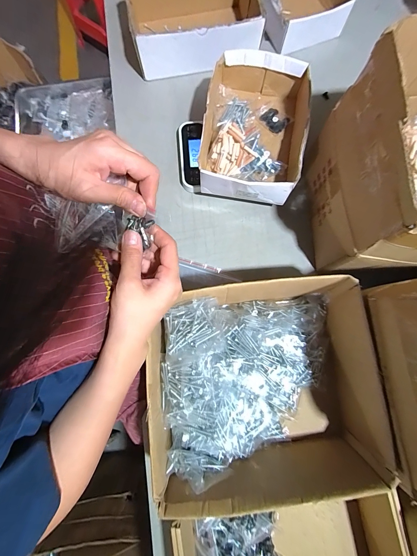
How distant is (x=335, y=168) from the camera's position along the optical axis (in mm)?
398

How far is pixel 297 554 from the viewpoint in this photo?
40.6cm

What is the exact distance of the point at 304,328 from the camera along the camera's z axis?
430mm

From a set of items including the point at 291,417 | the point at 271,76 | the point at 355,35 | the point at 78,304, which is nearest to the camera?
the point at 78,304

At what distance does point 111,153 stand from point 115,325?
6.61 inches

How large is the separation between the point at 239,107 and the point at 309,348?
465 mm

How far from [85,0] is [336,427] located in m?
2.24

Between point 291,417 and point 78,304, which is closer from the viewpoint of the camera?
point 78,304

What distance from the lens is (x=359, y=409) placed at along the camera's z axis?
15.21 inches

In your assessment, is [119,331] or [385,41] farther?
[385,41]

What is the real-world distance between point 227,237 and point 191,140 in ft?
0.69

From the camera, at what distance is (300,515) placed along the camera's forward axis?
1.372ft

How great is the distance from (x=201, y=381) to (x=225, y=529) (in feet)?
0.80

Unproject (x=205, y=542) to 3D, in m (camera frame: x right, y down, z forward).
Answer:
(-0.004, 0.400, 0.391)

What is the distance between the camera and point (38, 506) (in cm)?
24.6

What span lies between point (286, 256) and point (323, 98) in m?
0.37

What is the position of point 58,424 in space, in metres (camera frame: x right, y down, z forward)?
(-0.162, 0.159, 0.281)

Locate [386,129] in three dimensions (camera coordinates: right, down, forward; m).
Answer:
(0.203, -0.169, 0.294)

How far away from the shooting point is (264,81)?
19.66 inches

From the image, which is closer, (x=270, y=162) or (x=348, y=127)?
(x=348, y=127)

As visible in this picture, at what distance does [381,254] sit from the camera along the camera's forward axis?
1.166 feet

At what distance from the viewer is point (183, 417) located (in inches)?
14.18

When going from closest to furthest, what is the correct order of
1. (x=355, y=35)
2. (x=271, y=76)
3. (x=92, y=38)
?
(x=271, y=76)
(x=355, y=35)
(x=92, y=38)
